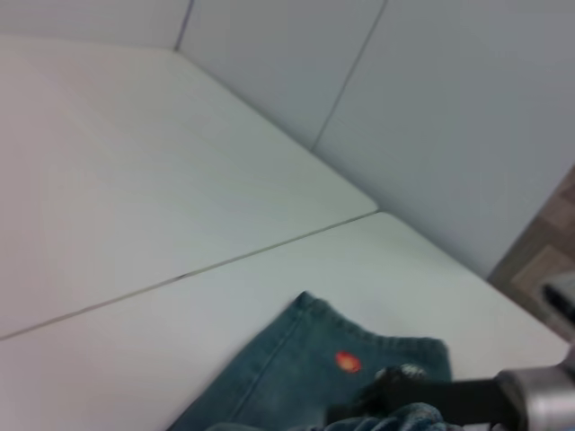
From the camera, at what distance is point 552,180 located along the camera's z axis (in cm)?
78.9

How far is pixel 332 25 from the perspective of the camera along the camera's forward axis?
94.2 centimetres

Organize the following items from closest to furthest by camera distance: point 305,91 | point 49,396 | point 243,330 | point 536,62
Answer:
point 49,396 → point 243,330 → point 536,62 → point 305,91

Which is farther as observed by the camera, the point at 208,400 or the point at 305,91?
the point at 305,91

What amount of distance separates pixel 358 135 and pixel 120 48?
49.6cm

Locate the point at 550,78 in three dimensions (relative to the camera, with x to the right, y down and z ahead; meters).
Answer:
(0.370, -0.192, 0.761)

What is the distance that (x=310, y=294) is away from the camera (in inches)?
24.84

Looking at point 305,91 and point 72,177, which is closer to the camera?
point 72,177

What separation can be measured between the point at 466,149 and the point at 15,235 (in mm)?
641

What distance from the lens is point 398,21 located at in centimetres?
87.2

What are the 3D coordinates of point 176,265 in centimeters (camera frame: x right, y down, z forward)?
(-11.2, 5.1, 58.3)

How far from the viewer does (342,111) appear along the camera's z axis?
0.96 metres

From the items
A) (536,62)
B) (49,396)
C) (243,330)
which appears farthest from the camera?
(536,62)

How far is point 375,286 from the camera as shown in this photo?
71.3 cm

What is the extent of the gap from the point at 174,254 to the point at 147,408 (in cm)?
20.2

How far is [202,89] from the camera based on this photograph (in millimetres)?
1063

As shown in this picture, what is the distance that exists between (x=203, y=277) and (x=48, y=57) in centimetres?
54.0

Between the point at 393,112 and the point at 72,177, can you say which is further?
the point at 393,112

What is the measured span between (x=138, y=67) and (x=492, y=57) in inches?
24.15

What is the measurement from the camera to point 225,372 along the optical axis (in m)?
0.48

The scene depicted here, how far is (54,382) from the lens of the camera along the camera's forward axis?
411mm

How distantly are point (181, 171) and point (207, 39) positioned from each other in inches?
18.61

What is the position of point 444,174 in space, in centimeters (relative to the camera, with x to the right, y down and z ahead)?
(26.0, -6.9, 87.9)
